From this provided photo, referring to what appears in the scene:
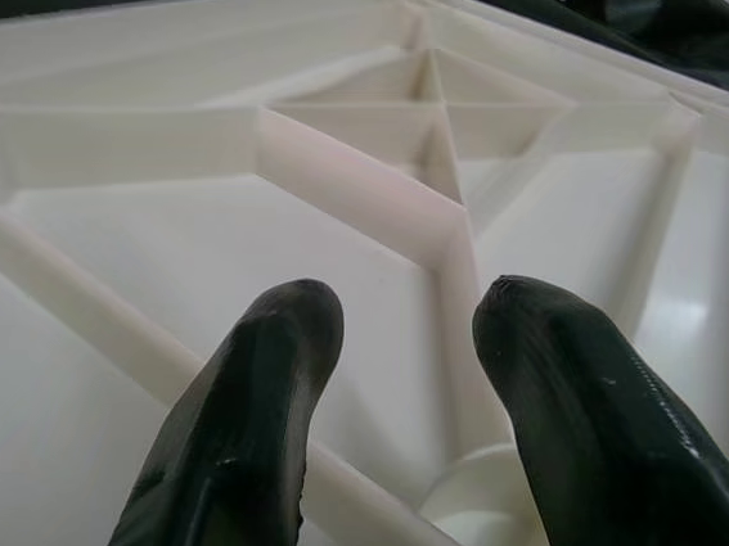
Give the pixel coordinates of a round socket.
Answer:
(487, 493)

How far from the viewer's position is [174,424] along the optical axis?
65 millimetres

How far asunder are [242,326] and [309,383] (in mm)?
14

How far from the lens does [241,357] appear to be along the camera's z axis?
68 millimetres

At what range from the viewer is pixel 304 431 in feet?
0.252

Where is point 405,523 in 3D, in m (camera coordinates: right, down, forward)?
(0.007, 0.045, 0.095)

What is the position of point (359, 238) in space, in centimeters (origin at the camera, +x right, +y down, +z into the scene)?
(-0.2, -1.3, 19.0)

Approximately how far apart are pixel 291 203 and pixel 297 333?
124mm

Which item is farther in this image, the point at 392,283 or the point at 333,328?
the point at 392,283

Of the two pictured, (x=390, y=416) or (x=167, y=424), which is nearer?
(x=167, y=424)

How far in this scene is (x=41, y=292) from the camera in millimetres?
136

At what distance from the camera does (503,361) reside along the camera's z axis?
0.088 m

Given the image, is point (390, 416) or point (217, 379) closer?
point (217, 379)

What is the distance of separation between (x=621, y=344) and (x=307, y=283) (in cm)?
5.4

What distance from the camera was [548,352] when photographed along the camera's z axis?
7.2cm

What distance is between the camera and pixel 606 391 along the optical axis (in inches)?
2.43

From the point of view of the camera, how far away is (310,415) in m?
0.083

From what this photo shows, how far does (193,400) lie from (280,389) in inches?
0.43
